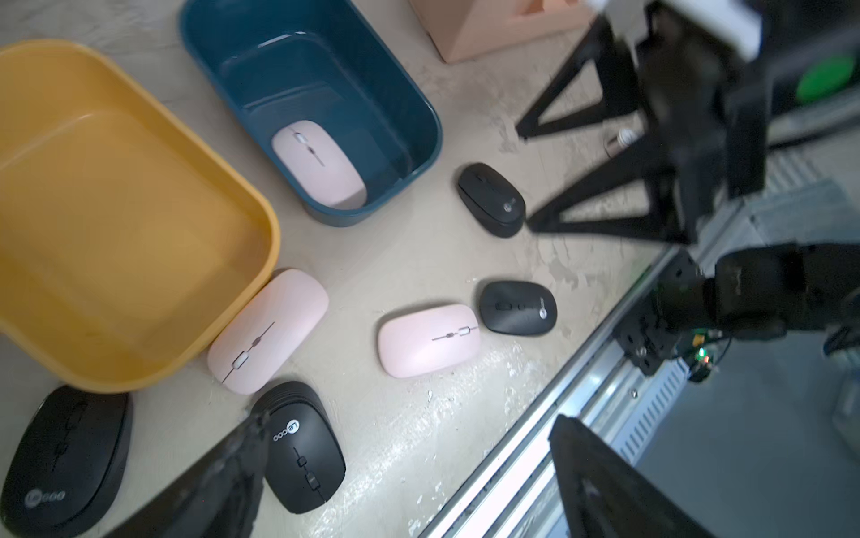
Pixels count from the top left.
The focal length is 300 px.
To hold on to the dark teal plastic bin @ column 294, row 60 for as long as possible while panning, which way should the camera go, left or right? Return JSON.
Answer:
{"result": "left"}
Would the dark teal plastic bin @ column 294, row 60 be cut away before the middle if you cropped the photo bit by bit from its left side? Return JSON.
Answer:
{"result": "yes"}
